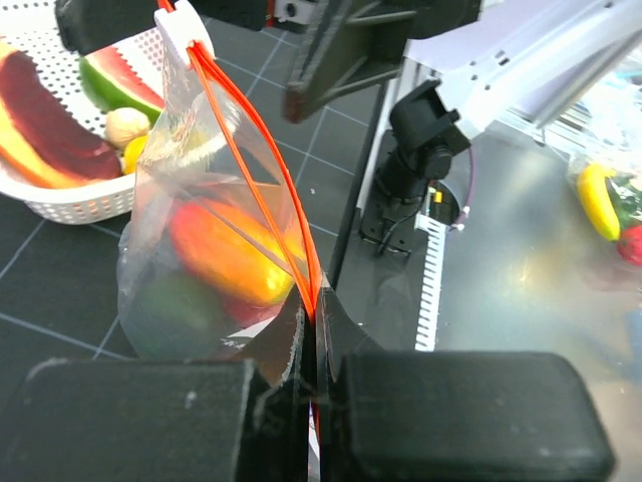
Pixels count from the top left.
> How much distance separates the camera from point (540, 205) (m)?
0.63
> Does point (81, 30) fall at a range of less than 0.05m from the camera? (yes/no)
No
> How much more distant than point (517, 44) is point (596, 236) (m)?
0.26
